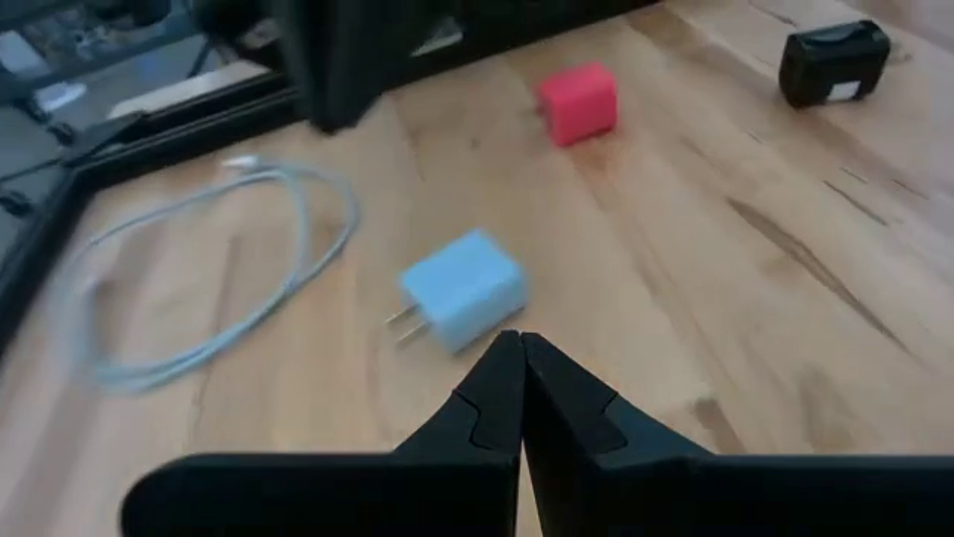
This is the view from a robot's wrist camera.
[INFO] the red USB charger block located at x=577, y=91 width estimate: 4 centimetres.
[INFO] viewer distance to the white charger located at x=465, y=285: 21 centimetres.
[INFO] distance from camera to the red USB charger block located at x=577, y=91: 28 centimetres.
